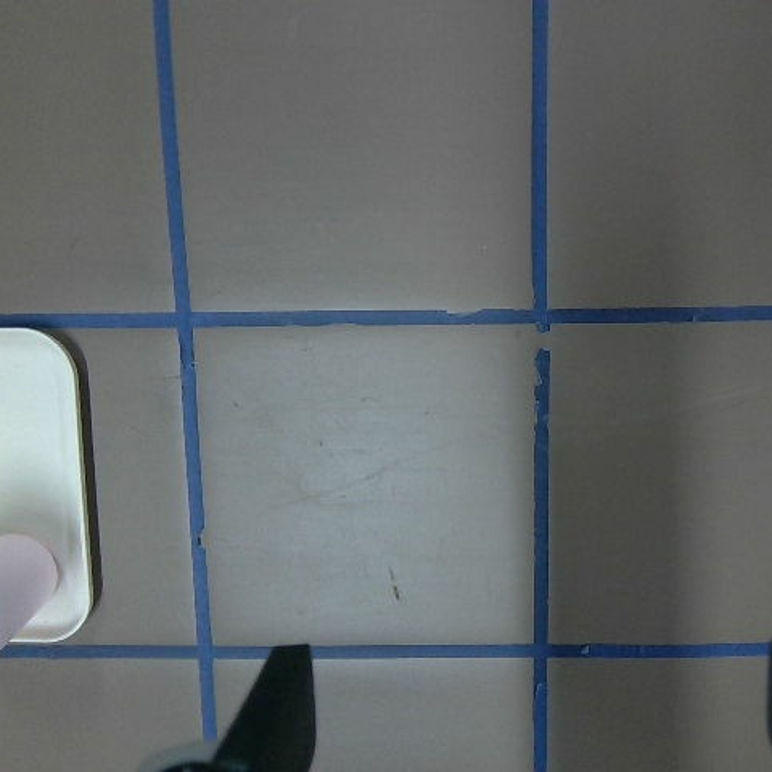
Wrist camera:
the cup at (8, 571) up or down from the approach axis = down
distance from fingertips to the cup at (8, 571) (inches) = 17.7
